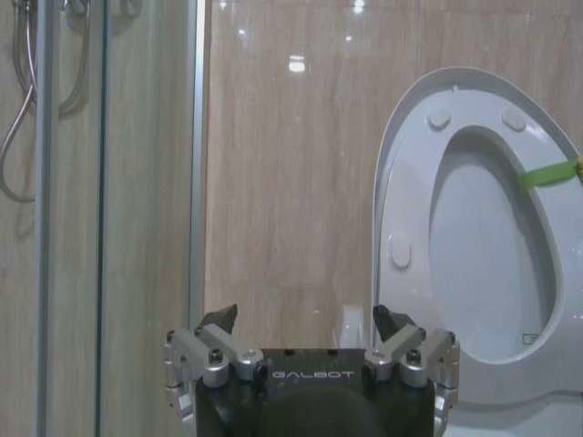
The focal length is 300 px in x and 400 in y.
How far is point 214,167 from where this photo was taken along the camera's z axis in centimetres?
84.6

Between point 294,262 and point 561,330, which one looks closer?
point 561,330

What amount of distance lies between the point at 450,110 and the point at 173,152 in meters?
0.617

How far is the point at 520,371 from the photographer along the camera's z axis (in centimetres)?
45.9

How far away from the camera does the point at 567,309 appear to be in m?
0.448

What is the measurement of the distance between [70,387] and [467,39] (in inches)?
51.73

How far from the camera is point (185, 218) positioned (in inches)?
30.90

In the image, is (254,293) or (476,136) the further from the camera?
(254,293)

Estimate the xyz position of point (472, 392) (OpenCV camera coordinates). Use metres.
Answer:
(0.290, 0.211, 0.469)

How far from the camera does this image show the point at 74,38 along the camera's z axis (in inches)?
32.60

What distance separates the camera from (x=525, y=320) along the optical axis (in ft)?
1.682

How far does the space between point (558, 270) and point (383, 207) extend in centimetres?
28.3

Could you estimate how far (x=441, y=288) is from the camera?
532 mm

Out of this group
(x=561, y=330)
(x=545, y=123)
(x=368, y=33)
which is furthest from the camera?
(x=368, y=33)

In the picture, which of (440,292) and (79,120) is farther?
(79,120)

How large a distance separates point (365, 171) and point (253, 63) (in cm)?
39.3

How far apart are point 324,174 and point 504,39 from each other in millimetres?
567

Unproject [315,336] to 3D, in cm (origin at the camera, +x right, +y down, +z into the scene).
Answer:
(6.1, 24.3, 81.4)

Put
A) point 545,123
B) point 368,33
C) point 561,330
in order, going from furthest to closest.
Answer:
1. point 368,33
2. point 545,123
3. point 561,330

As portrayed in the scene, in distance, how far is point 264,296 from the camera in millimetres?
826

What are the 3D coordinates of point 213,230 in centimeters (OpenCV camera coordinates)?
(-23.0, 2.3, 84.5)

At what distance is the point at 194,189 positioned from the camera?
31.74 inches

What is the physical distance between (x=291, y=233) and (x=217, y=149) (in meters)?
0.278
